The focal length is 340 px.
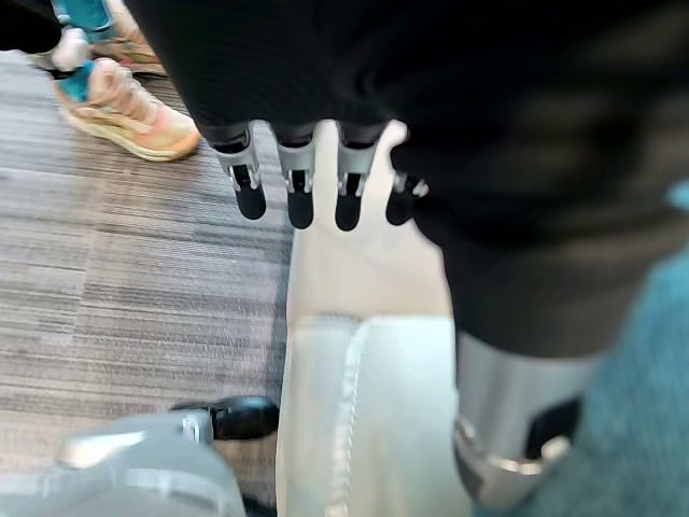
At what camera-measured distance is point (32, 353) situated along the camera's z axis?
0.523 m

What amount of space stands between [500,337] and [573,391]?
0.018m

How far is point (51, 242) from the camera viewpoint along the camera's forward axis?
554 mm

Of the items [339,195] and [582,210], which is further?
[339,195]

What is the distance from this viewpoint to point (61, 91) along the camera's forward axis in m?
0.529

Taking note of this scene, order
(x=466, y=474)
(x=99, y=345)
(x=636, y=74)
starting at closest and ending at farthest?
1. (x=636, y=74)
2. (x=466, y=474)
3. (x=99, y=345)

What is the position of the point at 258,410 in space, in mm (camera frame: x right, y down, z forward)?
(-141, 203, 517)

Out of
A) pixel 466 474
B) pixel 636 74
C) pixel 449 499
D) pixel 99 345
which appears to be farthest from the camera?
pixel 99 345

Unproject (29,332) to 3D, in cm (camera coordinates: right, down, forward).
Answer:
(-50.2, 8.5, 52.7)

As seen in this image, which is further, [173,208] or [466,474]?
[173,208]

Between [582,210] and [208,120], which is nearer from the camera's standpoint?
[582,210]

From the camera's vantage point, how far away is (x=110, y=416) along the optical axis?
525 millimetres

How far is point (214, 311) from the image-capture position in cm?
57.2

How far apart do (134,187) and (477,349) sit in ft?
2.234

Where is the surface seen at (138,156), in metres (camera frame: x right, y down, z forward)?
(-0.376, -0.215, 0.600)

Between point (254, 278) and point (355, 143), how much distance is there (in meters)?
0.494

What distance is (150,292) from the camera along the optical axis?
563 mm

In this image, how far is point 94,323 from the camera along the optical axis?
0.543m

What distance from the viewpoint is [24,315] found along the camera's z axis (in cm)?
53.0

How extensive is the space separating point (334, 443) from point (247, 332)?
0.418 metres

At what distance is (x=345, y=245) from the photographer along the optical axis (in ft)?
0.818

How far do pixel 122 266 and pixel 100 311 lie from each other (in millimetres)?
79

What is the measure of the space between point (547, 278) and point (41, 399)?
0.707 m
